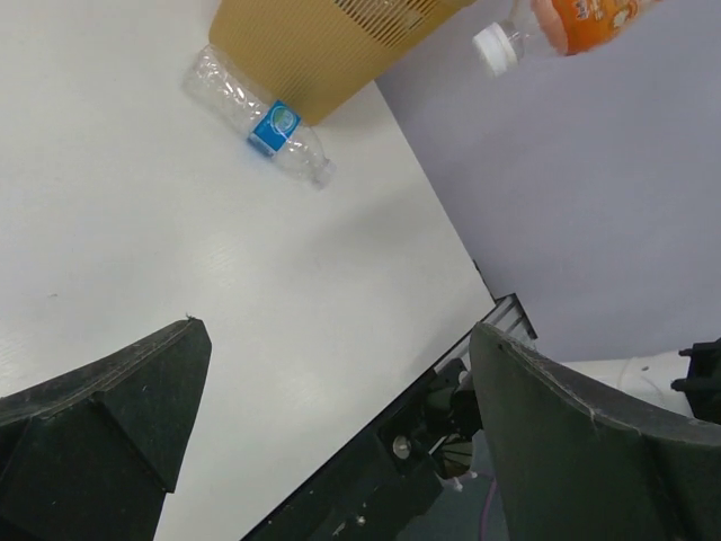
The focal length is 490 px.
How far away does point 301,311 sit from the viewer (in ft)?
2.022

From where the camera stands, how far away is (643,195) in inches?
28.23

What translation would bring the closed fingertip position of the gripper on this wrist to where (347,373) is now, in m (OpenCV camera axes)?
(-0.010, 0.115, 0.483)

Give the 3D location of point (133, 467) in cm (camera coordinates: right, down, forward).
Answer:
(-4.7, 4.1, 9.9)

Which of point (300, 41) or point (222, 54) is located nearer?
point (300, 41)

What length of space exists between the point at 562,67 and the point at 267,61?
0.426 m

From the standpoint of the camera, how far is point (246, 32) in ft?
1.974

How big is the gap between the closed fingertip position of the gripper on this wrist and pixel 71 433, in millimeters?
82

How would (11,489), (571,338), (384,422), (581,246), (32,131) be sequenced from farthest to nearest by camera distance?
(571,338), (581,246), (384,422), (32,131), (11,489)

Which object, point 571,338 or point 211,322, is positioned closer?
point 211,322

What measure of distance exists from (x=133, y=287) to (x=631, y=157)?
68.4 centimetres

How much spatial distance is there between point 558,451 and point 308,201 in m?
0.616

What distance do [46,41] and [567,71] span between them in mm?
672

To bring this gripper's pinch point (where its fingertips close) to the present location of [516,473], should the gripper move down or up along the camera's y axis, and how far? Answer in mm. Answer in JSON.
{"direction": "down", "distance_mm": 26}

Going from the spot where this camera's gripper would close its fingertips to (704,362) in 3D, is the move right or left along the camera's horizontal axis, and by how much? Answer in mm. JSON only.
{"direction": "right", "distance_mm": 317}

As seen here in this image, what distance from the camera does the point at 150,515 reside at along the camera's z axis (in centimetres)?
10.8

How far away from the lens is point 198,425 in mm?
500

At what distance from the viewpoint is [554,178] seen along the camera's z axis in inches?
30.88

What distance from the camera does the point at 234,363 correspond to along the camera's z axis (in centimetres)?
54.4

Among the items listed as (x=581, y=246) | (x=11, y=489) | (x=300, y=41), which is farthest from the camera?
(x=581, y=246)

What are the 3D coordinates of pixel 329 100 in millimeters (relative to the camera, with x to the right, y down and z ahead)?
(-42, -228, 658)

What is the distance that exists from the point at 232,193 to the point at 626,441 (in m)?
0.590

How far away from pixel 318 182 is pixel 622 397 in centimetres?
63.5

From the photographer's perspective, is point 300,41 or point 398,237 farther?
point 398,237

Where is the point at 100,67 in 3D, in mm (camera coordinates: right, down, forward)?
(-297, -233, 552)

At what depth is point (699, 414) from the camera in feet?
1.379

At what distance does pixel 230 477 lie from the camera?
50.3 centimetres
